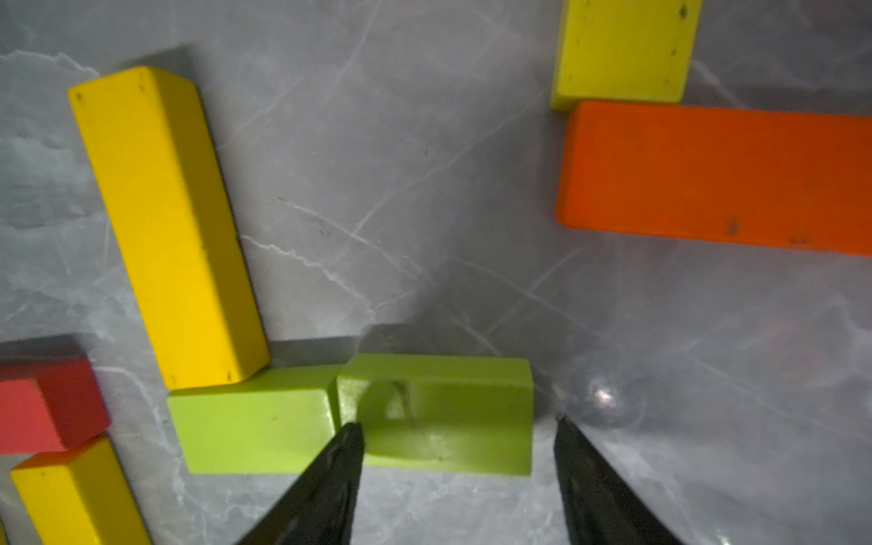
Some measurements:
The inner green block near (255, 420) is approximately 32 mm in width.
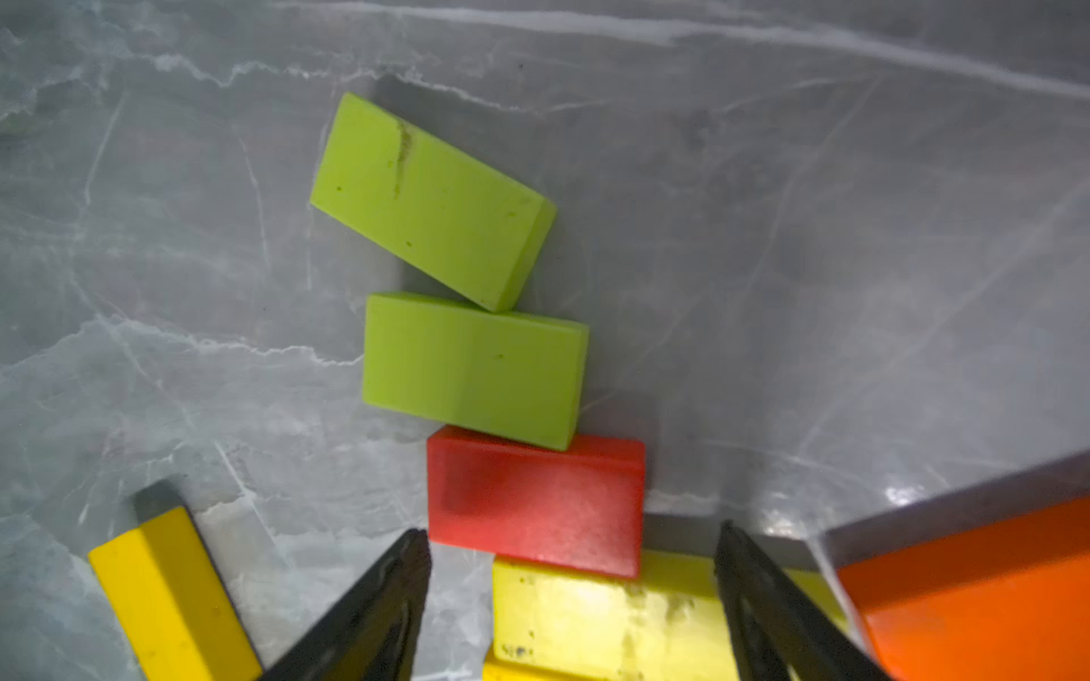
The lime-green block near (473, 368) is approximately 31 mm in width.
